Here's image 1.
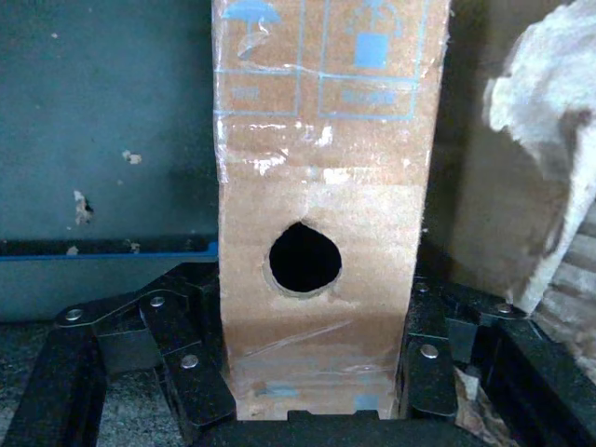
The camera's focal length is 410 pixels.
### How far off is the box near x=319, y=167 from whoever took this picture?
Depth: 9.4 cm.

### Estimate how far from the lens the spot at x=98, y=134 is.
I'd say 22.3 cm.

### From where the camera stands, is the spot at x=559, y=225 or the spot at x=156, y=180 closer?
The spot at x=559, y=225 is nearer.

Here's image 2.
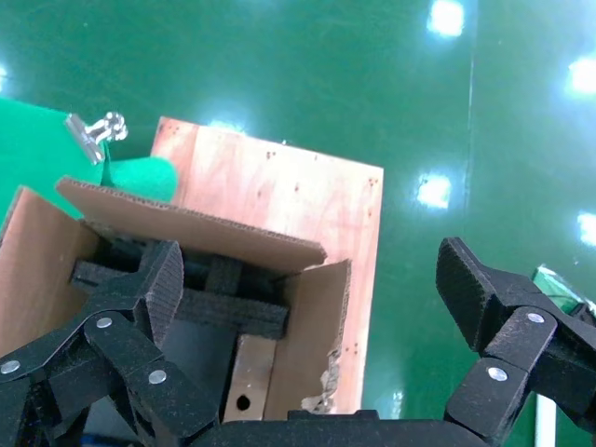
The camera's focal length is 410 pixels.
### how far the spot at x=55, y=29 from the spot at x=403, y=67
Somewhere around 48.9 cm.

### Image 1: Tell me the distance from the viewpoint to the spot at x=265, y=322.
Its depth is about 10.6 cm.

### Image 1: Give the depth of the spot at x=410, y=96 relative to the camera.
I'd say 9.1 cm.

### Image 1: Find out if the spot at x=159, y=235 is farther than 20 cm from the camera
yes

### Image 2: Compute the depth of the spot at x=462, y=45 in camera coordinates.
About 65.3 cm from the camera.

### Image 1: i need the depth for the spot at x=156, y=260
23.9 cm or so.

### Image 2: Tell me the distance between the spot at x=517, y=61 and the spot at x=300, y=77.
Best guess: 36.8 cm.

